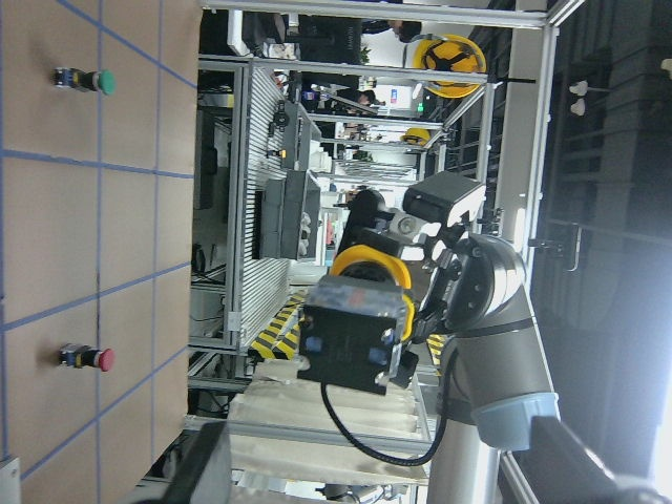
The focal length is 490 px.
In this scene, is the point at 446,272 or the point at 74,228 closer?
the point at 446,272

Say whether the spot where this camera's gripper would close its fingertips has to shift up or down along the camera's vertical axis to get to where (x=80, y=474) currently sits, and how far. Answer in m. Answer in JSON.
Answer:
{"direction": "down", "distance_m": 0.298}

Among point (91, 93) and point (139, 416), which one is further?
point (139, 416)

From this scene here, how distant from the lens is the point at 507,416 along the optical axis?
1.346ft

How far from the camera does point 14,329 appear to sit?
62.6cm

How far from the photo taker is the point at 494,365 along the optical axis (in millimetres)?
413

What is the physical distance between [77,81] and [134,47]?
200 millimetres

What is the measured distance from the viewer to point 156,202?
956mm

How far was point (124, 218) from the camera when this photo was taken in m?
0.852

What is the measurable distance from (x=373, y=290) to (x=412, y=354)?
11.6cm

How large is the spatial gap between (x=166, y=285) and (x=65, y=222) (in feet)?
1.094

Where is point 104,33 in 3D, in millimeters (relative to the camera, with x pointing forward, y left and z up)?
(755, 364, 344)

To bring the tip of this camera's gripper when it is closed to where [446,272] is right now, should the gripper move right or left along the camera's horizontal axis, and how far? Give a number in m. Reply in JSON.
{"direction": "right", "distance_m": 0.065}

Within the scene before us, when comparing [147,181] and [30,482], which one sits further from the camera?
[147,181]

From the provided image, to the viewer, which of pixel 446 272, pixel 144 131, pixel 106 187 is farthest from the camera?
pixel 144 131

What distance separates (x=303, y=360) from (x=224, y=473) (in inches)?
6.43

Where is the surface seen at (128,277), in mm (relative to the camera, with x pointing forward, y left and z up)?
(878, 379, -43)

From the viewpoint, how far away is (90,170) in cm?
75.1

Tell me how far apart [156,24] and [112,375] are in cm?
64.2

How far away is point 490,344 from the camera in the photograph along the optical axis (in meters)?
0.412

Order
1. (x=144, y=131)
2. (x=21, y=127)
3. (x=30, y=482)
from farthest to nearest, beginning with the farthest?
(x=144, y=131)
(x=30, y=482)
(x=21, y=127)

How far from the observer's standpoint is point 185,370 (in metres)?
1.146

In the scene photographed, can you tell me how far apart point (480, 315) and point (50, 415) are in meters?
0.652

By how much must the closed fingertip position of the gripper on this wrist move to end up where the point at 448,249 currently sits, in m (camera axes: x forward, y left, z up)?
(0.170, -0.062, 0.061)

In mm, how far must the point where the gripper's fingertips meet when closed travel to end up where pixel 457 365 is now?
310

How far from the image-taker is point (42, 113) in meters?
0.642

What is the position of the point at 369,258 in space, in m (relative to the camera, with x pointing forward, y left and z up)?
(0.307, -0.019, -0.003)
